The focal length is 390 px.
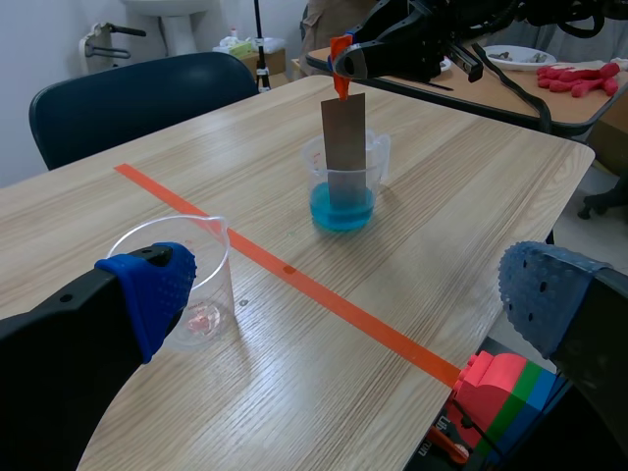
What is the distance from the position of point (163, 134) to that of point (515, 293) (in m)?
0.666

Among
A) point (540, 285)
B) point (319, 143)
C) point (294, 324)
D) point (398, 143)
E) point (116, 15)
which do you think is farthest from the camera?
point (116, 15)

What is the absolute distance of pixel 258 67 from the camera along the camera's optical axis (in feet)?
6.901

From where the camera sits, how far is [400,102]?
76.4 cm

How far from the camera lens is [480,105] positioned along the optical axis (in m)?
0.736

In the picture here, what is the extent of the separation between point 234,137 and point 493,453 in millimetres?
558

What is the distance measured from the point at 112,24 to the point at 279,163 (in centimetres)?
223.2

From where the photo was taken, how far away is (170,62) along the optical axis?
2.432 ft

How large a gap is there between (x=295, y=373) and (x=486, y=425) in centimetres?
14.7

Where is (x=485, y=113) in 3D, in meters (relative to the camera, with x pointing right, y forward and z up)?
(0.322, 0.735, 0.250)

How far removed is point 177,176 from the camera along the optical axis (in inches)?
21.48

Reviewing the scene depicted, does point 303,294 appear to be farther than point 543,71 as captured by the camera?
No

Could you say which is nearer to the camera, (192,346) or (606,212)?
(192,346)

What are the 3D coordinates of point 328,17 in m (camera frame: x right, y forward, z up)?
(0.039, 1.335, 0.790)

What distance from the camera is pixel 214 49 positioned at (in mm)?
2295

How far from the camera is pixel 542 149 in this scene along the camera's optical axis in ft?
1.993

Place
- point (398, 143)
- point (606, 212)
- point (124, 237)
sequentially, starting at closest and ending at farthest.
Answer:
point (124, 237) → point (398, 143) → point (606, 212)

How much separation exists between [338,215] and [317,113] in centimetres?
36.4

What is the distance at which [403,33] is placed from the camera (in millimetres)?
304

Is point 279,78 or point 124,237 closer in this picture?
point 124,237

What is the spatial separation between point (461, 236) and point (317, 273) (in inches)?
6.89

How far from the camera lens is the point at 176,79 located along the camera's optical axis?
73.9cm

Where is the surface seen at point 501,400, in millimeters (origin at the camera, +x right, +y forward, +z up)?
(126, 261, -108)
